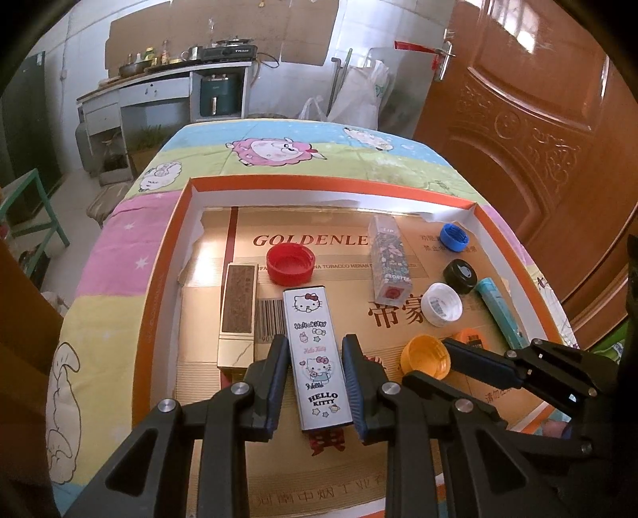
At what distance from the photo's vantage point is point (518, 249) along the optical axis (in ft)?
0.865

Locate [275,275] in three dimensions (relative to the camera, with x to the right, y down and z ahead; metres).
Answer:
(-0.025, -0.002, 0.146)

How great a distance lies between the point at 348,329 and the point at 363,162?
257mm

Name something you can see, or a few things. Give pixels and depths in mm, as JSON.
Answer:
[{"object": "Hello Kitty box", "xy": [317, 359], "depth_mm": 116}]

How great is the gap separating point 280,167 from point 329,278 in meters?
0.173

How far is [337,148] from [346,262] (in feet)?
0.777

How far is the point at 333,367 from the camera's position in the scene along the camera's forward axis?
0.114 meters

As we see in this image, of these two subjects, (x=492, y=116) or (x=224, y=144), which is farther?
(x=492, y=116)

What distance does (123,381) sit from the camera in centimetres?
9.5

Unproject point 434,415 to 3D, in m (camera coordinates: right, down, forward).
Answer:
(0.040, 0.046, 0.066)

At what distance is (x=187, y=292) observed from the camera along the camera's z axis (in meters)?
0.138

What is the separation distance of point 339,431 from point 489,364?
0.090 metres

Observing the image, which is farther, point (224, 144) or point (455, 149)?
point (455, 149)

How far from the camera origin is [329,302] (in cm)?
15.1

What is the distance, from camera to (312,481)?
0.088m

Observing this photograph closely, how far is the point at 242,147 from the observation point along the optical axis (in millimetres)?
290

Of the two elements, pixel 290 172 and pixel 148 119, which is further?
pixel 148 119

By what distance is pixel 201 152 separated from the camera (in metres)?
0.271
